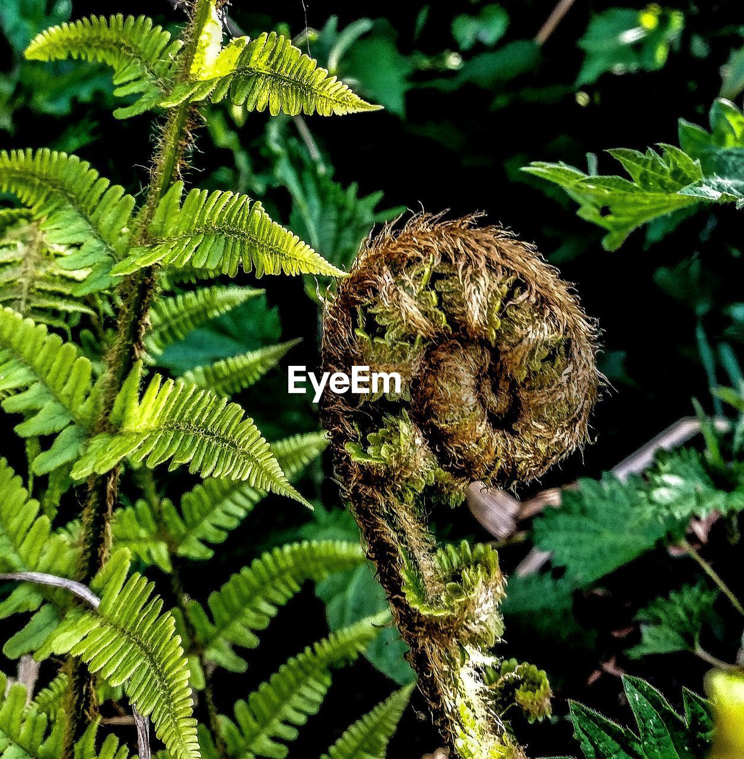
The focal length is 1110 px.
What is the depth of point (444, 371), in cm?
32.1
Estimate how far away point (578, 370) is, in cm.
33.6
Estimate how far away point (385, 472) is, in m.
0.311
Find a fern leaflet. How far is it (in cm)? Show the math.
Pixel: (184, 436)
Edges: (111, 420), (307, 501)
Apparent size = √((307 − 111)² + (501 − 420)²) = 212 px
Physical size ≈ 5.8 cm
Depth = focal length × physical size / apparent size = 1110 × 5.8 / 212 = 30.4 cm
